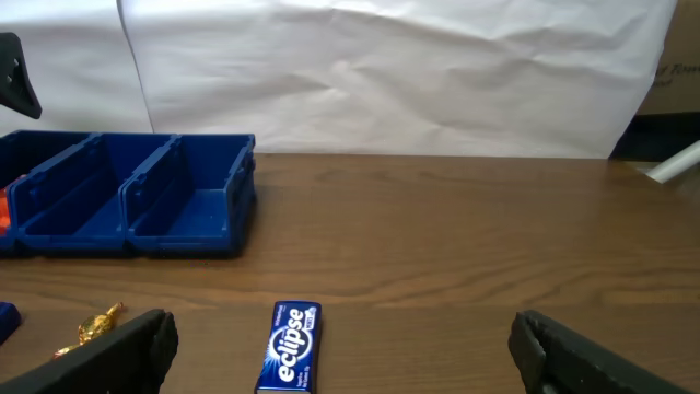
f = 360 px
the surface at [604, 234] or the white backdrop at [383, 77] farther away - the white backdrop at [383, 77]
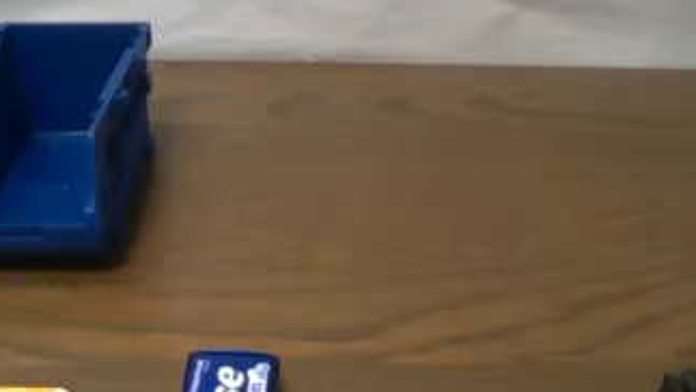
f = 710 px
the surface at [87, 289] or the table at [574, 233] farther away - the table at [574, 233]
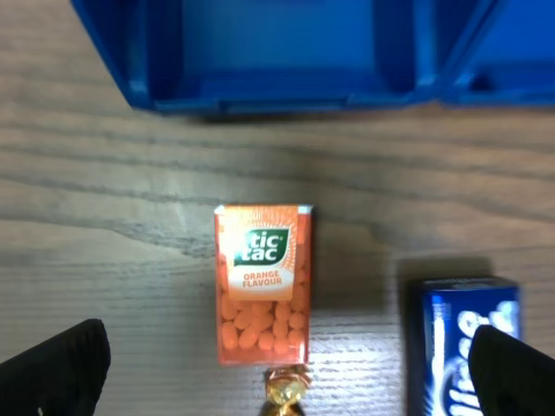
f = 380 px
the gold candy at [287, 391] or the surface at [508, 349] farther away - the gold candy at [287, 391]
